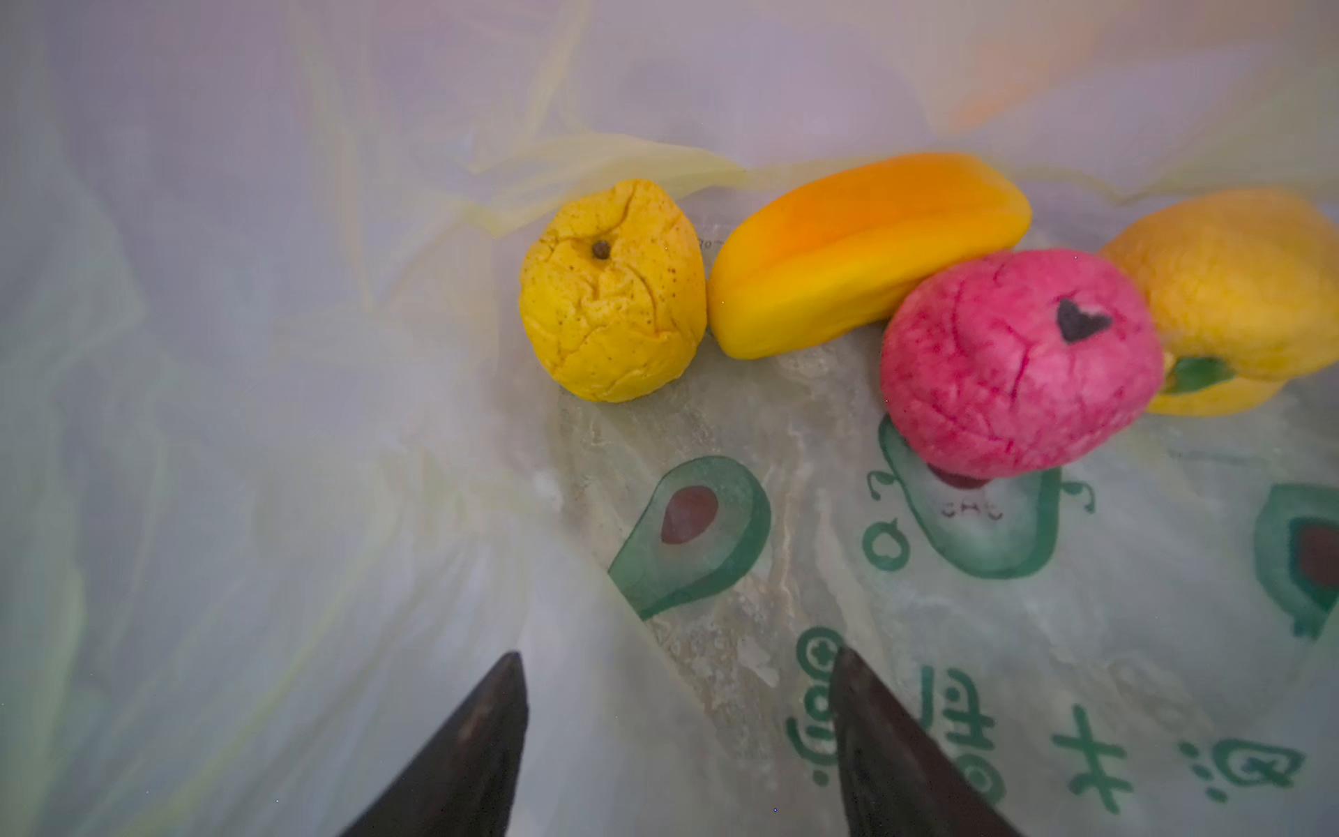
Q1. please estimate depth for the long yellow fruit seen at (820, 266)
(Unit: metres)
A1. 0.159 metres

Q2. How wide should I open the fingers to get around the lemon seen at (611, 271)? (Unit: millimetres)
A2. 63 millimetres

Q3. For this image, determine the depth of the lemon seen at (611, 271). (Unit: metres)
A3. 0.146 metres

